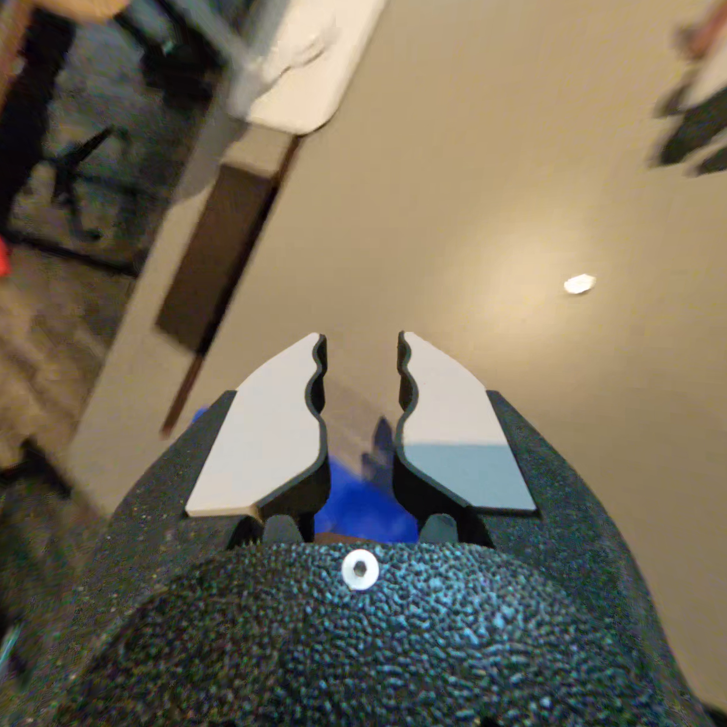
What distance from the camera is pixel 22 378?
203.1 centimetres

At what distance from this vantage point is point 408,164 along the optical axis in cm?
31.4

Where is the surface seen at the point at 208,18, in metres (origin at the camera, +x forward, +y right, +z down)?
(0.317, -0.161, -0.359)

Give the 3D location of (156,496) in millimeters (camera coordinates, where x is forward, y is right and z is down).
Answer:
(64, -44, 28)

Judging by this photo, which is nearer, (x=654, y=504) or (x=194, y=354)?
(x=654, y=504)

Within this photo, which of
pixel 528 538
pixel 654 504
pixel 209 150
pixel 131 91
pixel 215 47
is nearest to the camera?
pixel 528 538

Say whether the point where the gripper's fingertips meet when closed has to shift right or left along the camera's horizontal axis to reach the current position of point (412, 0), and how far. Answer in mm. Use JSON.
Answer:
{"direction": "right", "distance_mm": 52}

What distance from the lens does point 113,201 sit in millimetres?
1798

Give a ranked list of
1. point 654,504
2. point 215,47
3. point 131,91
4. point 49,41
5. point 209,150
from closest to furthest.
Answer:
point 654,504
point 209,150
point 49,41
point 215,47
point 131,91

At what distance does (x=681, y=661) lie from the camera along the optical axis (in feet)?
0.698

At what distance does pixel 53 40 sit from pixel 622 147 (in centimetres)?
171.4

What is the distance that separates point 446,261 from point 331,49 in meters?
0.299

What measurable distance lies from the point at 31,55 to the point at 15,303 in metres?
1.834

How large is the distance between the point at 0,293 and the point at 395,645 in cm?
346.5

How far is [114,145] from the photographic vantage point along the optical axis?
1838 mm

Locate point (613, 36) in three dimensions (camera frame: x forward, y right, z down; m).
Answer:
(0.257, 0.210, -0.275)

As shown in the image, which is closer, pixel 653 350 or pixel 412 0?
pixel 653 350

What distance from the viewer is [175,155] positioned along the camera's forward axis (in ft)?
5.376

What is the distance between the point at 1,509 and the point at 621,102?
3.354m

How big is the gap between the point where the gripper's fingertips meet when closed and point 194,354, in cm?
34.1

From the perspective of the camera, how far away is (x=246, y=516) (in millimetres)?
62

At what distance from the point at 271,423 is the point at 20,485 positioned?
2973mm

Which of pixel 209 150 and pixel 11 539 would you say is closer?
pixel 209 150

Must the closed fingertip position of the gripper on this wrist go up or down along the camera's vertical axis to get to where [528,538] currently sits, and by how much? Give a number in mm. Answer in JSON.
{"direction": "down", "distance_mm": 43}

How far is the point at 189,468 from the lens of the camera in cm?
7.0

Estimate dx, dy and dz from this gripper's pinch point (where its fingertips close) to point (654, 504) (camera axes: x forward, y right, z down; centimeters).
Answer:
(8.0, 21.4, 11.3)

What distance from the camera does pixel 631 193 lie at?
0.244 m
